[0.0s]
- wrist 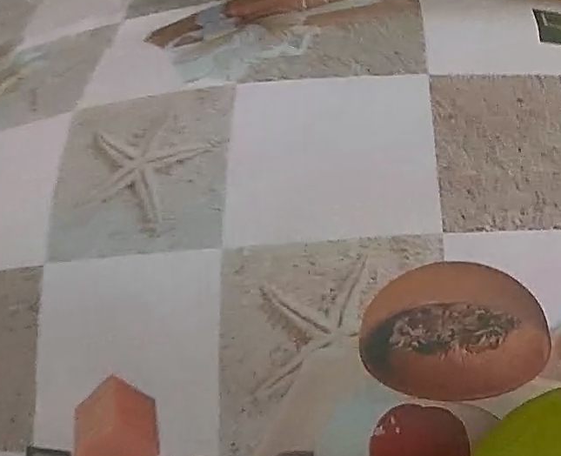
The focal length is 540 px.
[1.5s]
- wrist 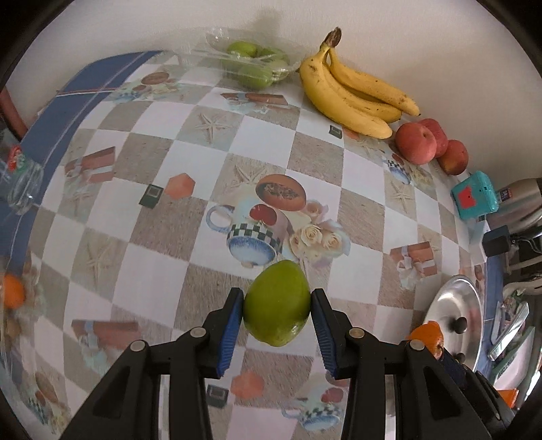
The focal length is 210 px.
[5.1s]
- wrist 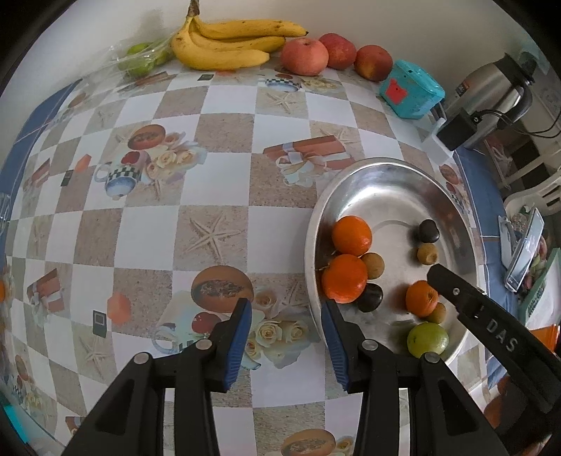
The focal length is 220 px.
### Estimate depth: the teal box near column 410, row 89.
Around 8.7 inches

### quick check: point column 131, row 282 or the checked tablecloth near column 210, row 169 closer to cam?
Point column 131, row 282

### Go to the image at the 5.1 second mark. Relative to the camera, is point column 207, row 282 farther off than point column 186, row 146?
No

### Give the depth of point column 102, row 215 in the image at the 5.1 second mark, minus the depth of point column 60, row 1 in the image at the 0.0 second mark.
-3.6 inches

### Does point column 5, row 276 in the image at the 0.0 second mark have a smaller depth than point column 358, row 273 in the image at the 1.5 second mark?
Yes

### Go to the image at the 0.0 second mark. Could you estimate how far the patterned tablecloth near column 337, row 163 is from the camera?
Around 6.7 inches

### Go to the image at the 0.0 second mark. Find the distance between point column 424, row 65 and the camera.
Around 7.2 inches

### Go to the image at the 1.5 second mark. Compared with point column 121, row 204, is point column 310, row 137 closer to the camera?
No

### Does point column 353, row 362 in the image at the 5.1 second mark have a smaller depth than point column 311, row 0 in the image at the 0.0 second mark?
Yes

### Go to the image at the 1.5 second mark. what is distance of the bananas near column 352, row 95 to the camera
Around 9.9 inches

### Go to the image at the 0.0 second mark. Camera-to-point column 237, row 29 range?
Around 8.3 inches

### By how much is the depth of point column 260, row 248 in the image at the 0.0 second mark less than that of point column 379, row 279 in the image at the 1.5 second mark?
2.0 inches

